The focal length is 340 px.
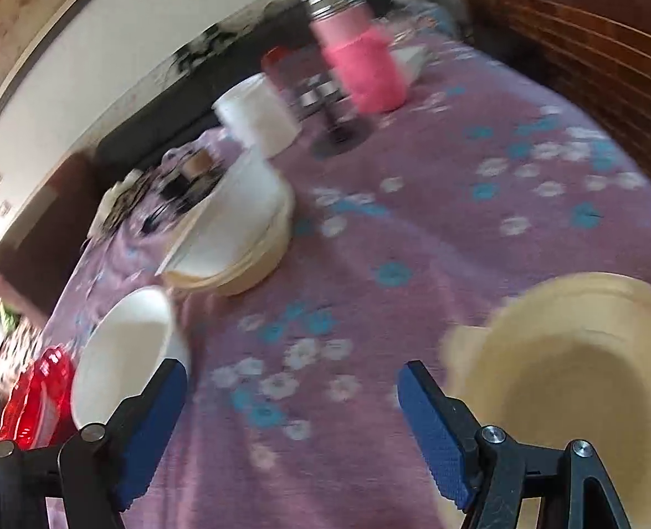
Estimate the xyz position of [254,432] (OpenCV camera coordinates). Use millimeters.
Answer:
(-48, 118, 215)

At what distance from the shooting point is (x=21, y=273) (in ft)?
3.42

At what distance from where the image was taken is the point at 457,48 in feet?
1.45

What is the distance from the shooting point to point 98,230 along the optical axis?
67.9 cm

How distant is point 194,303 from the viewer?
0.34 metres

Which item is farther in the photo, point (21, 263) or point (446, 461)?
point (21, 263)

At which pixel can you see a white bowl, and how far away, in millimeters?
[125,350], 306 millimeters

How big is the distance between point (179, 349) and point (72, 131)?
2077 millimetres

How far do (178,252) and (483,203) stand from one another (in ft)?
0.81

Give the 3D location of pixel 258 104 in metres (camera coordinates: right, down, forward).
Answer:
(-0.087, -0.219, 0.422)

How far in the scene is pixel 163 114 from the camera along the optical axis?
138.2cm

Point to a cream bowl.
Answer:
(596,399)

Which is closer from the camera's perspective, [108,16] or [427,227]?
[427,227]

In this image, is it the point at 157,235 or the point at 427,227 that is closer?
the point at 427,227

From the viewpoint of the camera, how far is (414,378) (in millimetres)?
100

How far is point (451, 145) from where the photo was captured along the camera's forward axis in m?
0.31

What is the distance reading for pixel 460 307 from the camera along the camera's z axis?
0.690ft

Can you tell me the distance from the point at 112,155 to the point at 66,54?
0.71 meters

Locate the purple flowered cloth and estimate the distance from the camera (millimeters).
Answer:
(408,233), 269 millimeters

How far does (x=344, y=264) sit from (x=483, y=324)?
0.12 m
